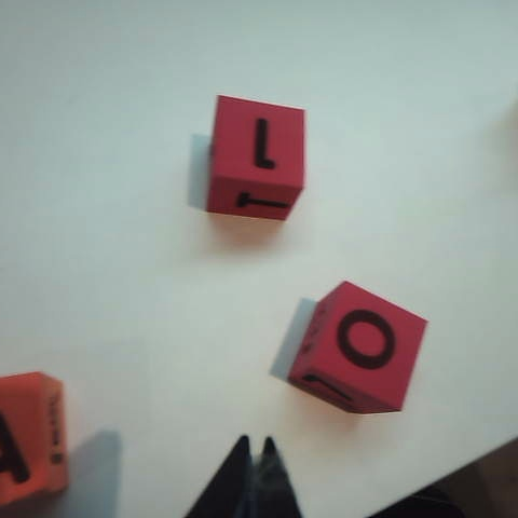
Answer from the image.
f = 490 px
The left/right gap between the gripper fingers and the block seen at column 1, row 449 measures 11 cm to the left.
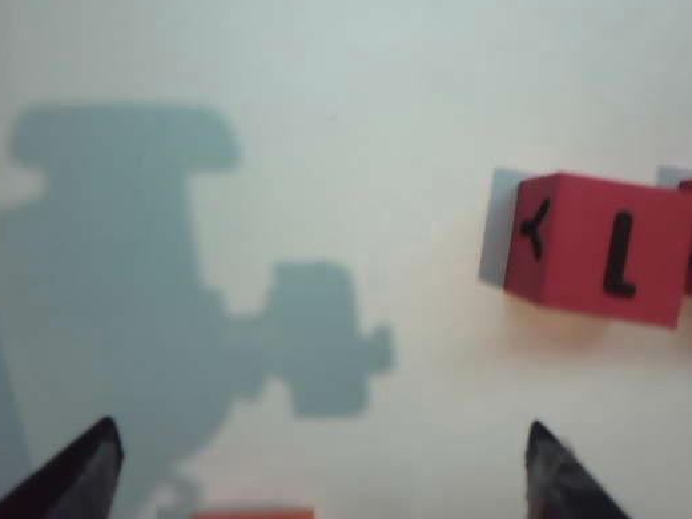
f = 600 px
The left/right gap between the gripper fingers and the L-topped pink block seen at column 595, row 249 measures 8 cm to the right.
